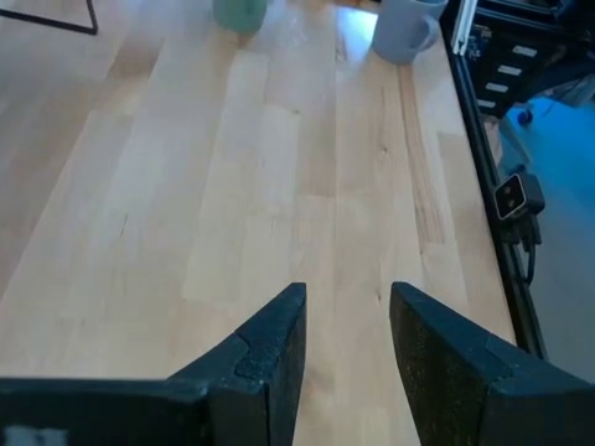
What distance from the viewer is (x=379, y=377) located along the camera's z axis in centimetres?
35.6

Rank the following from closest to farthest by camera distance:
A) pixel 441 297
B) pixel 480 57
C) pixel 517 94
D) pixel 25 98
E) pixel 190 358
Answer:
pixel 190 358 → pixel 441 297 → pixel 25 98 → pixel 480 57 → pixel 517 94

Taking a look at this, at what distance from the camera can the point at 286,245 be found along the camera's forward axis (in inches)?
16.15

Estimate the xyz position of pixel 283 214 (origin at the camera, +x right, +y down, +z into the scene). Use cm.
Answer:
(-1.5, -0.8, 43.0)

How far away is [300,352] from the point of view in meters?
0.091

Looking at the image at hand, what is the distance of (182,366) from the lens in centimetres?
33.4

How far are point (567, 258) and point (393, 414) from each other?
1530 millimetres

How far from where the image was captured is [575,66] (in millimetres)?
1367

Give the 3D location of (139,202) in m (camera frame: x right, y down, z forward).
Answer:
(-0.158, -0.020, 0.407)

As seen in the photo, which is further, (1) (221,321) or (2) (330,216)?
(2) (330,216)

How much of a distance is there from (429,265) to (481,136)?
0.777 feet

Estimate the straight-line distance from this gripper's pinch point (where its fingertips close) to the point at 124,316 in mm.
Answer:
293

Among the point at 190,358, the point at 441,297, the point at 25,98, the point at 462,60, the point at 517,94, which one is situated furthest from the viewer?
the point at 517,94

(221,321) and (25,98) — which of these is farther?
(25,98)

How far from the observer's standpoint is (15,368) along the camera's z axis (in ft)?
1.022

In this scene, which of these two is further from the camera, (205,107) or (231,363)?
(205,107)

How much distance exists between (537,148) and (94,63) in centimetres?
194.1

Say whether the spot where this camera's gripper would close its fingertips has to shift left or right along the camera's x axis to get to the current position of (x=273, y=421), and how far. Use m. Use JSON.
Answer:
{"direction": "left", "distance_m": 0.017}

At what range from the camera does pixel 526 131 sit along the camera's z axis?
1897mm

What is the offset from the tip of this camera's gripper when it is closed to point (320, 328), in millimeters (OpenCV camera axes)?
(8, 78, 262)

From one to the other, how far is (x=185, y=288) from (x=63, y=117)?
9.71 inches

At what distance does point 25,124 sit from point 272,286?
0.316 meters

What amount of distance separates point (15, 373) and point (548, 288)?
1.600 meters

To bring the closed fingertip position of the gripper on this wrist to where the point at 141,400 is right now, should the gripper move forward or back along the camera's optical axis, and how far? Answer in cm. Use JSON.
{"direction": "back", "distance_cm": 7.4}

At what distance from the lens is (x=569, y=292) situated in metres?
1.433

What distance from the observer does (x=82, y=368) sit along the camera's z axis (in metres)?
0.319

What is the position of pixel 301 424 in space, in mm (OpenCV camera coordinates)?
(4, 165, 325)
